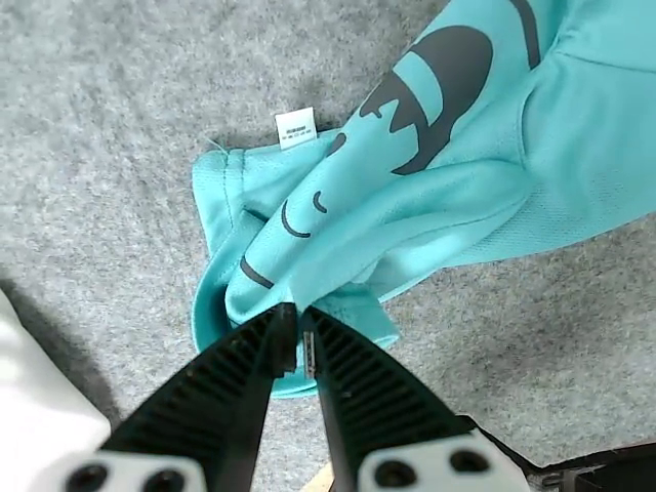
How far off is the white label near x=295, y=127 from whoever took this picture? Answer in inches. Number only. 7.1
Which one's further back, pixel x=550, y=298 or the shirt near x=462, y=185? pixel x=550, y=298
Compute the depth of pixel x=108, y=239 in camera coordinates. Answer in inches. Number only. 8.0
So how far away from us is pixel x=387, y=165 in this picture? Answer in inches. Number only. 6.6
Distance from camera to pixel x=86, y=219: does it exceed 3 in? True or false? true
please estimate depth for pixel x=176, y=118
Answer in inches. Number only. 7.1
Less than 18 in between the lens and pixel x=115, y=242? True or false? true
